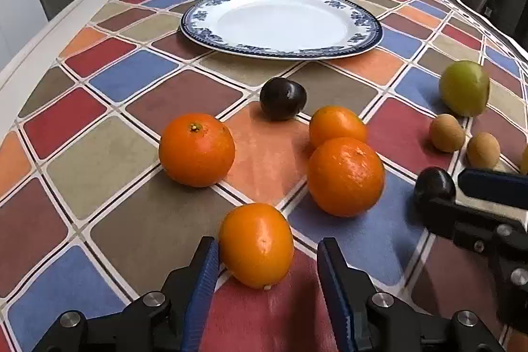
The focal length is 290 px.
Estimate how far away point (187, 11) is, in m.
0.288
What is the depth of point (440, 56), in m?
0.279
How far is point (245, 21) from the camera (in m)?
0.293
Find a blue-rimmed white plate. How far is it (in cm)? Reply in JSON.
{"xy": [261, 22], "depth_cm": 29.1}
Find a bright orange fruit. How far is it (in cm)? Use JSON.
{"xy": [195, 151], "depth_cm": 13.8}
